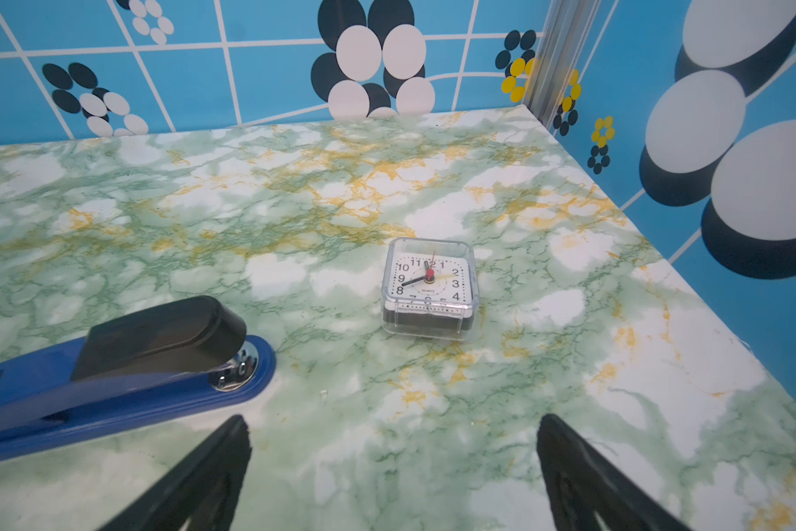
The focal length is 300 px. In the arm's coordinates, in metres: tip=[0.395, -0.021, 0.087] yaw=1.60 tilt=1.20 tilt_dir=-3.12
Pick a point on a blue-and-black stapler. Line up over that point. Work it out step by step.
Blue-and-black stapler: pixel (171, 361)
Spot straight below the gripper: (377, 474)
Error right in the image ≈ -0.094 m
Error up in the image ≈ 0.034 m
Image right, in the arm's axes = (cos(yaw), sin(yaw)) = (cos(1.60), sin(1.60)) = (-0.029, 1.000)
Image up, in the arm's axes = (-sin(yaw), cos(yaw)) = (-1.000, -0.029)
Move = error right · image right + error up · image up = -0.094 · (-0.029, 1.000) + 0.034 · (-1.000, -0.029) = (-0.031, -0.095) m
Target = tip + move = (0.395, -0.021) + (-0.031, -0.095) = (0.364, -0.116) m
Length of the move = √((-0.031)² + (-0.095)²) = 0.100 m
Lined up before the move (within 0.02 m)? 0.100 ≥ 0.02, so no
